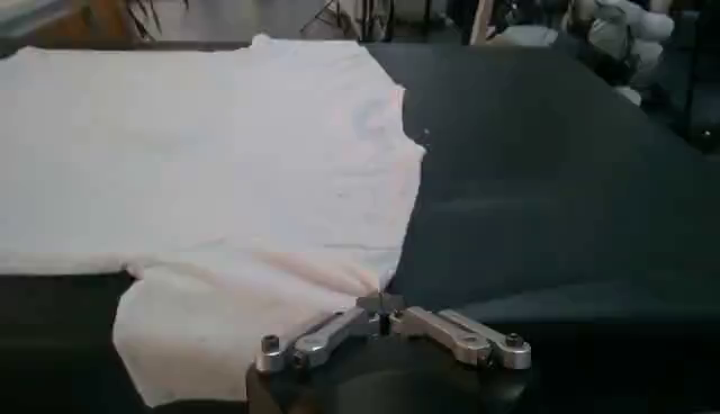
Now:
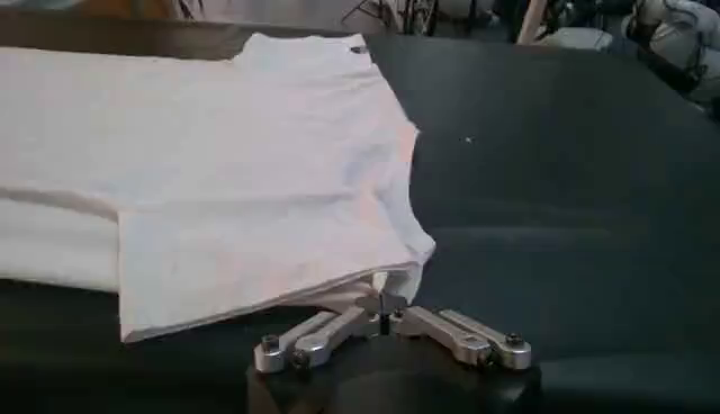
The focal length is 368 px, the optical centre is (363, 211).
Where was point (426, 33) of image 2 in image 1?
[385, 38]
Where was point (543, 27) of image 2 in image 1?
[493, 27]
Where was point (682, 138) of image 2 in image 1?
[611, 119]
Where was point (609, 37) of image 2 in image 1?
[554, 33]
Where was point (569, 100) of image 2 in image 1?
[517, 93]
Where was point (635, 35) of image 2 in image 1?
[572, 31]
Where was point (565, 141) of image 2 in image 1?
[515, 128]
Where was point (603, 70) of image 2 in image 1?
[545, 64]
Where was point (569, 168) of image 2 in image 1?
[521, 150]
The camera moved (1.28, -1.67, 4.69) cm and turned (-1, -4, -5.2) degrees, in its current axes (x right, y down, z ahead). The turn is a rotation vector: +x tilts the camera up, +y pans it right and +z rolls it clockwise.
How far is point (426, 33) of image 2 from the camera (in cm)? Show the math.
In image 1: (385, 38)
Lens distortion: small
With the camera's turn undone = (385, 38) rotated by (1, 4, 5.2) degrees = (427, 33)
Parallax in x = 427 − 426 = 1 px, too small to triangulate
Depth ≈ 211.3 cm
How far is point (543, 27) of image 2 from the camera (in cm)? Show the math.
In image 1: (493, 27)
Lens distortion: small
With the camera's turn undone = (493, 27) rotated by (1, 4, 5.2) degrees = (541, 28)
Parallax in x = 541 − 543 = -2 px, too small to triangulate
Depth ≈ 175.1 cm
